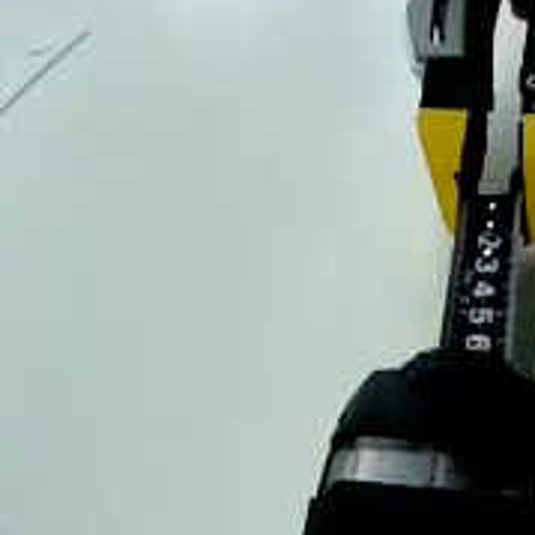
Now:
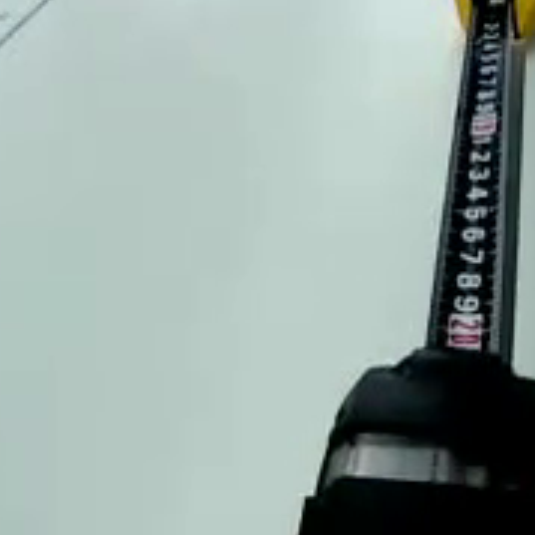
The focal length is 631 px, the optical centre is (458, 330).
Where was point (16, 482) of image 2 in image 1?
[46, 483]
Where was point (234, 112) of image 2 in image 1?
[264, 143]
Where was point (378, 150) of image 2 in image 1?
[400, 179]
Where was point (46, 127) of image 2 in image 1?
[83, 156]
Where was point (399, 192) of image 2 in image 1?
[420, 217]
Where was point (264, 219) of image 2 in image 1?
[292, 242]
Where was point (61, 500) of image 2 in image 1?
[89, 500]
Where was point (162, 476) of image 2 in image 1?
[188, 479]
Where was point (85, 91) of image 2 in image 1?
[120, 123]
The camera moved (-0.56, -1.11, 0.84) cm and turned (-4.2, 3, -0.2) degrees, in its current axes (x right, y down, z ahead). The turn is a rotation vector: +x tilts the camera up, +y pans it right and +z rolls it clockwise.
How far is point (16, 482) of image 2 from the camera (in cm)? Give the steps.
In image 1: (46, 483)
Lens distortion: too large to triangulate
Depth ~ 16.9 cm
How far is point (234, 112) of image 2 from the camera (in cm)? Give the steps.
In image 1: (264, 143)
Lens distortion: too large to triangulate
Depth ~ 27.8 cm
